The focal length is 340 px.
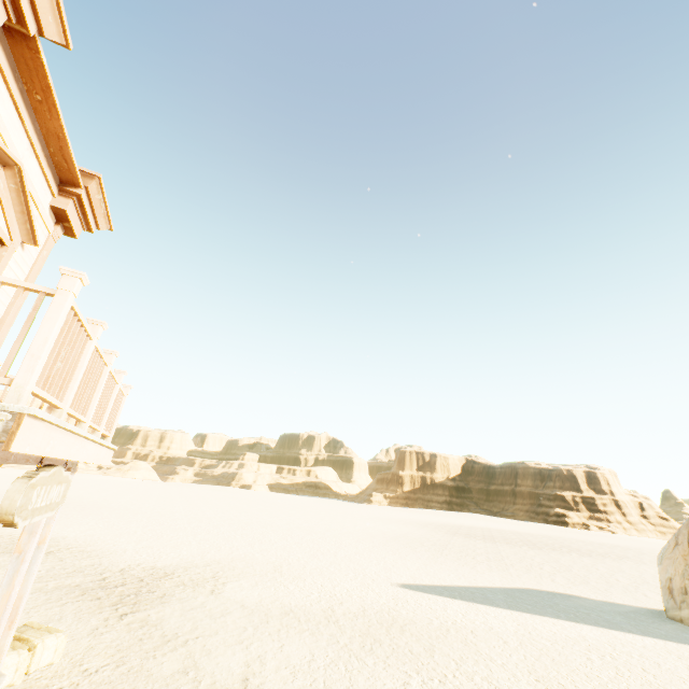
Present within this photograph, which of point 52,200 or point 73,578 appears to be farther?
point 73,578

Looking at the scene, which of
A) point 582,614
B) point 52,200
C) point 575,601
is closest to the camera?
point 52,200

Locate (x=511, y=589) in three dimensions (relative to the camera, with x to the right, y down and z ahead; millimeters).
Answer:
(6963, 10186, 14328)

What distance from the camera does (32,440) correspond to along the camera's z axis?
245 centimetres

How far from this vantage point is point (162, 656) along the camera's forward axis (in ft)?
20.9

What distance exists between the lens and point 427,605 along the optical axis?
11.0 meters

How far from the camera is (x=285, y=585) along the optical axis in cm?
1164

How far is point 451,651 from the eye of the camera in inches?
307

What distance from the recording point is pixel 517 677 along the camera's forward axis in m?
6.93

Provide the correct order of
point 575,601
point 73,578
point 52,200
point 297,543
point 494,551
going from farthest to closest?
point 494,551, point 297,543, point 575,601, point 73,578, point 52,200

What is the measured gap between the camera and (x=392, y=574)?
1482 centimetres

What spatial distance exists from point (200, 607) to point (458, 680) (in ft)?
20.7

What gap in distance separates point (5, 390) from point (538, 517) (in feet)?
305

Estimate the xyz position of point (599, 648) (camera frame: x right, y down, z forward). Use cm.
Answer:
(657, 785, 889)

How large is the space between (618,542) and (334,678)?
62589mm

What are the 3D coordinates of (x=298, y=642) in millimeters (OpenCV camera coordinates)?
(-997, 6484, 7504)

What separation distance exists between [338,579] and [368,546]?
9.80 metres

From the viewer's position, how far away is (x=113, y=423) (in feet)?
19.0

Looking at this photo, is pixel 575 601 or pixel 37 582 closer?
pixel 37 582

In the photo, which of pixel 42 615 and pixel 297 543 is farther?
pixel 297 543

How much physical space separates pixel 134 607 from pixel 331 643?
4935mm

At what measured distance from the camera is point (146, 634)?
23.4ft

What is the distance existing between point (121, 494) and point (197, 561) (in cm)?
3741
